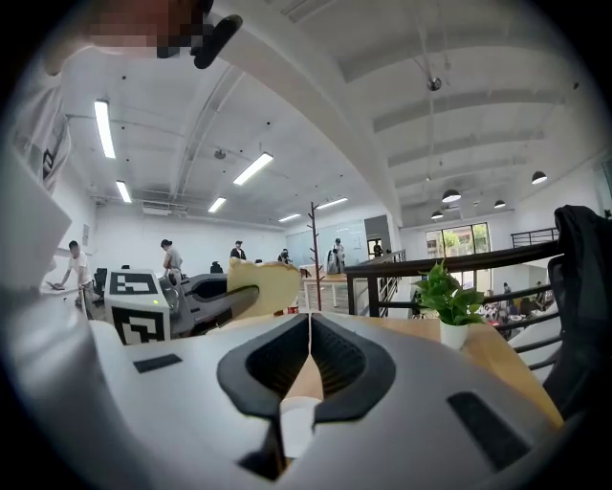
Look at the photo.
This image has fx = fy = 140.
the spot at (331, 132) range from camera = 3.6 feet
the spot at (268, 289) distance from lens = 0.7 feet
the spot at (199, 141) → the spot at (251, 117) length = 3.7 feet
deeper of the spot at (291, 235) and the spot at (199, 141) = the spot at (291, 235)
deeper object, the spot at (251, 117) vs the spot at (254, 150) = the spot at (254, 150)
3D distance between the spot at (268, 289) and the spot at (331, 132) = 4.5 feet
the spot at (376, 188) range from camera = 7.9 feet
